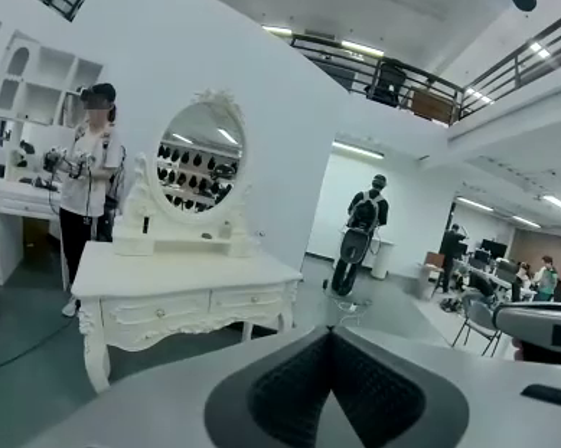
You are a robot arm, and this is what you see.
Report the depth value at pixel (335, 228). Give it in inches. 161.0 inches
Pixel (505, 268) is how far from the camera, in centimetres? 345.2 centimetres
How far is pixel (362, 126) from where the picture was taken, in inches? 115.5 inches
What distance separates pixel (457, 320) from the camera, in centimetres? 276.1 centimetres
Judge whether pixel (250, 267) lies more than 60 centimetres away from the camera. Yes
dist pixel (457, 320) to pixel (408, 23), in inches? 237.7 inches
